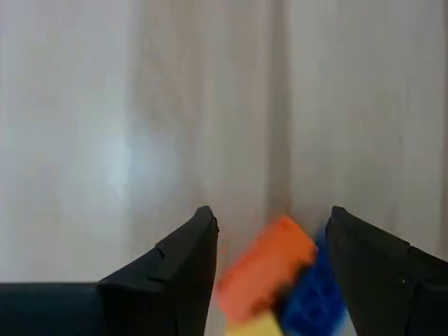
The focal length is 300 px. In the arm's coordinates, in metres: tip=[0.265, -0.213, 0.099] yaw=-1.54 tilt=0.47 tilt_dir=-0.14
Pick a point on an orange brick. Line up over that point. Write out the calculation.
Orange brick: pixel (267, 266)
Where the gripper would land: (247, 215)
Gap right in the picture ≈ 0.009 m
Gap up in the picture ≈ -0.027 m
Picture right, in the arm's axes = (cos(yaw), sin(yaw)) = (cos(-1.54), sin(-1.54)) = (0.031, -1.000)
Picture up, in the arm's axes = (-sin(yaw), cos(yaw)) = (1.000, 0.031)
Move = gap right · picture right + gap up · picture up = 0.009 · (0.031, -1.000) + (-0.027) · (1.000, 0.031) = (-0.027, -0.010) m
New position = tip + move = (0.265, -0.213) + (-0.027, -0.010) = (0.238, -0.223) m
Length of the move = √((-0.027)² + (-0.010)²) = 0.029 m
Lined up before moving (within 0.02 m)? 0.029 ≥ 0.02, so no
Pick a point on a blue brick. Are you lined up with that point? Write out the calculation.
Blue brick: pixel (326, 281)
Where the gripper would land: (247, 215)
Gap right in the picture ≈ 0.044 m
Gap up in the picture ≈ -0.037 m
Picture right, in the arm's axes = (cos(yaw), sin(yaw)) = (cos(-1.54), sin(-1.54)) = (0.031, -1.000)
Picture up, in the arm's axes = (-sin(yaw), cos(yaw)) = (1.000, 0.031)
Move = gap right · picture right + gap up · picture up = 0.044 · (0.031, -1.000) + (-0.037) · (1.000, 0.031) = (-0.036, -0.045) m
New position = tip + move = (0.265, -0.213) + (-0.036, -0.045) = (0.229, -0.258) m
Length of the move = √((-0.036)² + (-0.045)²) = 0.058 m
Lined up (within 0.02 m)? 0.058 ≥ 0.02, so no
